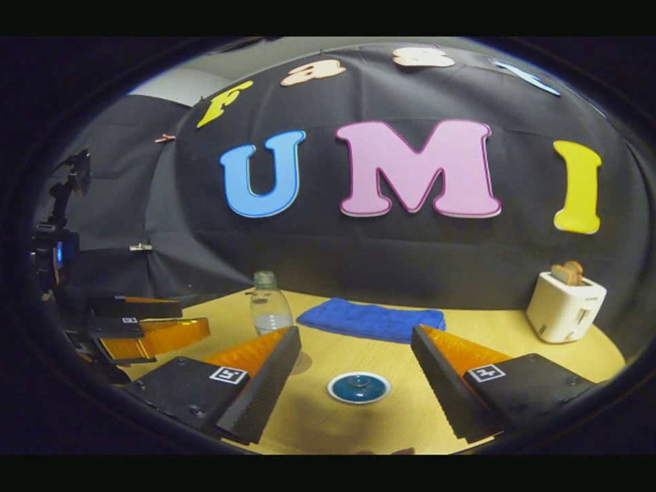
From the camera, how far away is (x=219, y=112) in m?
0.759

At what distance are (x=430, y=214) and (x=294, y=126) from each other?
53.6cm

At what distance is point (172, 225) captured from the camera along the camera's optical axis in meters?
0.861

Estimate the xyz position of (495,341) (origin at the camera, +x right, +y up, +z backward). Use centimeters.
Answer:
(36.6, -24.4, -33.5)

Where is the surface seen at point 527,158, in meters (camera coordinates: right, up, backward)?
(0.505, 0.272, -0.338)

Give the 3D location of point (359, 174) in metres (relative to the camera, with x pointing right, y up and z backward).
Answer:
(0.081, 0.217, -0.550)

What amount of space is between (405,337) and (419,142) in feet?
1.805

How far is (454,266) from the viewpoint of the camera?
1.607ft

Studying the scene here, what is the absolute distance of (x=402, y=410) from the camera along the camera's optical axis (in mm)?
215

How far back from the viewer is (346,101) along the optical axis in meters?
0.561

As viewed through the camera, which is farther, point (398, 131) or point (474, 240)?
point (398, 131)

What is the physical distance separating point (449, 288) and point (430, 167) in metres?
0.366

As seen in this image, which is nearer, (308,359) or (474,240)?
(308,359)

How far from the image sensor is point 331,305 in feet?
2.036

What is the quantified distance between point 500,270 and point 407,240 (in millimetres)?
273

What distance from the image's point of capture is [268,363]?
3.69 inches

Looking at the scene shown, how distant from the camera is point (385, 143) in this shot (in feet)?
1.690

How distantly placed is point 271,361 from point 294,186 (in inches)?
23.65

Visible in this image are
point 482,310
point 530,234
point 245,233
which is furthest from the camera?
point 245,233

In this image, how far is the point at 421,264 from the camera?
1.737 feet

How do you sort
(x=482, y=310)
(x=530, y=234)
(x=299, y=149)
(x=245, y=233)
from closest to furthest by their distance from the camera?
(x=530, y=234)
(x=482, y=310)
(x=299, y=149)
(x=245, y=233)

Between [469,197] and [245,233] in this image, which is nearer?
[469,197]

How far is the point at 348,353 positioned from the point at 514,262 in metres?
0.485
